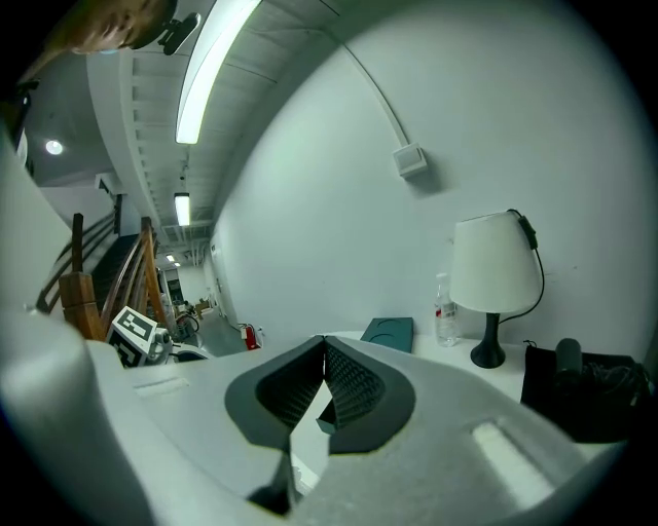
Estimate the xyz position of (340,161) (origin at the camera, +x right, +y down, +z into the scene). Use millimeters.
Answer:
(61, -418, 596)

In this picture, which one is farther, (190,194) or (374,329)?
(190,194)

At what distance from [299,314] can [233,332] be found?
2.773m

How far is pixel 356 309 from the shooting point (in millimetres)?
673

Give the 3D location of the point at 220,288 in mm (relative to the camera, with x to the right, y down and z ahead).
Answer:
(-2427, 653, 3130)

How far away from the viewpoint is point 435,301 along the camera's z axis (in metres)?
0.400

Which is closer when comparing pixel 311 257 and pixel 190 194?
pixel 311 257

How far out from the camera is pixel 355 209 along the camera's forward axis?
59.5cm

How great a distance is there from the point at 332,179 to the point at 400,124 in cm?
34.8

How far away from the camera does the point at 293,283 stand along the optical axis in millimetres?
980

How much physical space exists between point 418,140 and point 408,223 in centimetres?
28.1

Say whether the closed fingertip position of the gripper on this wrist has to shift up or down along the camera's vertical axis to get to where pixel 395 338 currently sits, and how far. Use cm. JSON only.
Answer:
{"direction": "down", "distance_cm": 18.6}

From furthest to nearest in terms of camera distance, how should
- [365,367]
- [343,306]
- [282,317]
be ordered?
[282,317]
[343,306]
[365,367]

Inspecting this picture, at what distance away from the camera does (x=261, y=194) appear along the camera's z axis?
1.116m

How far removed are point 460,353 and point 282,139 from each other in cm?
136.0

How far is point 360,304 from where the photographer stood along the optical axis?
652 millimetres

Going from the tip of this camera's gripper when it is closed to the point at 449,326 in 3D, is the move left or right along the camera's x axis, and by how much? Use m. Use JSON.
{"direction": "right", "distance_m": 0.373}

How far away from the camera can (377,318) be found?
57.5 centimetres

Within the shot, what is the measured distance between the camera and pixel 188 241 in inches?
128.65

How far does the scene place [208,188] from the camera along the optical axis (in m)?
2.130

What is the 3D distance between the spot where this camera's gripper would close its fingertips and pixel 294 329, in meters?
1.109

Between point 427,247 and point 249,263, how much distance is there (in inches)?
60.79

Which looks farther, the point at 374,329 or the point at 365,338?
the point at 374,329

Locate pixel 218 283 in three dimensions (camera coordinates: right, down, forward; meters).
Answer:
(-2.527, 0.547, 3.191)

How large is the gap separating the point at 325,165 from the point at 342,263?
1.507 feet

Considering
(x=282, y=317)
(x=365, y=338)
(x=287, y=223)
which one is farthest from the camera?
(x=282, y=317)

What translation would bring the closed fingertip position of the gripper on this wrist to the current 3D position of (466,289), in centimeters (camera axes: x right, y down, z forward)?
(28.7, 0.6, 14.0)
